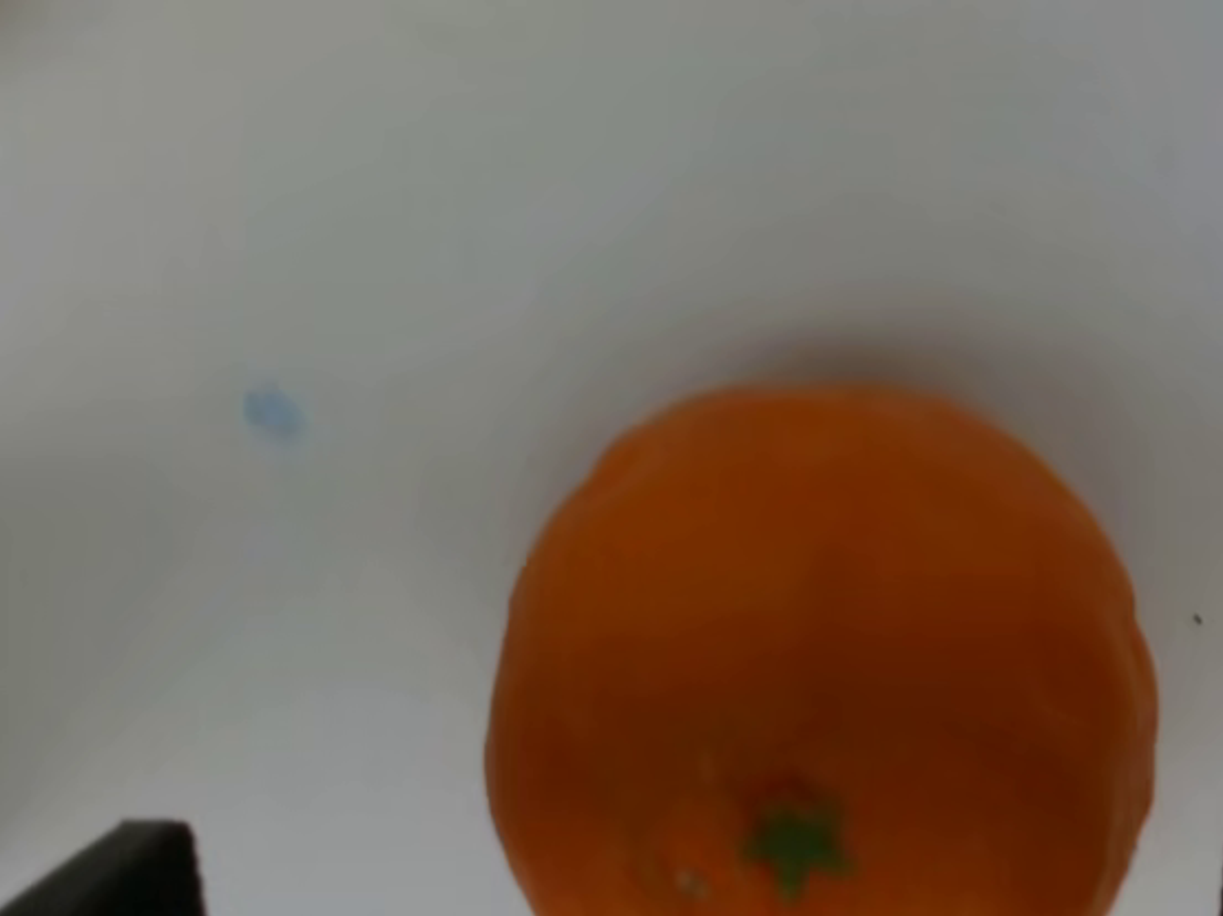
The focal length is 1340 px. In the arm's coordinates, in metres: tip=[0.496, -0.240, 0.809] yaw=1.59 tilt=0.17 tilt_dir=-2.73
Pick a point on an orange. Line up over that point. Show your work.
Orange: at (826, 711)
Where the gripper would land: (701, 807)
Offset right in the picture: about 0.011 m
Offset up in the picture: about 0.009 m
Picture right, in the arm's axes = (cos(yaw), sin(yaw)) = (cos(1.59), sin(1.59)) = (-0.019, 1.000)
Picture up, in the arm's axes = (-sin(yaw), cos(yaw)) = (-1.000, -0.019)
Move = offset right * picture right + offset up * picture up = 0.011 * (-0.019, 1.000) + 0.009 * (-1.000, -0.019) = (-0.009, 0.011) m
New position = tip + move = (0.496, -0.240) + (-0.009, 0.011) = (0.487, -0.229) m
Distance to move = sqrt((-0.009)^2 + 0.011^2) = 0.014 m
Lined up to begin with (within 0.02 m)? 0.014 < 0.02, so yes
